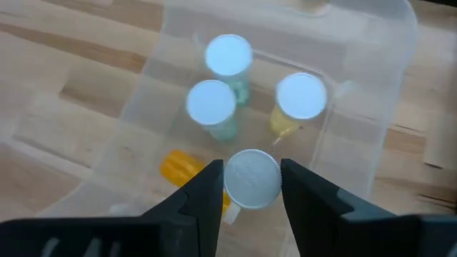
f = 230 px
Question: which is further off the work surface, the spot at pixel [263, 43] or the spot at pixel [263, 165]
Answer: the spot at pixel [263, 165]

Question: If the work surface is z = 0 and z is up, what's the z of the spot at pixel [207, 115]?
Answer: 67 mm

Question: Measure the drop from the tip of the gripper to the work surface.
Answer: 75 mm

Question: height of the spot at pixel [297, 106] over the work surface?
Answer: 65 mm

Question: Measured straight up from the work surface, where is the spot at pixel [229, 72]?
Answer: 67 mm

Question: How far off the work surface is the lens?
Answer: 186 mm

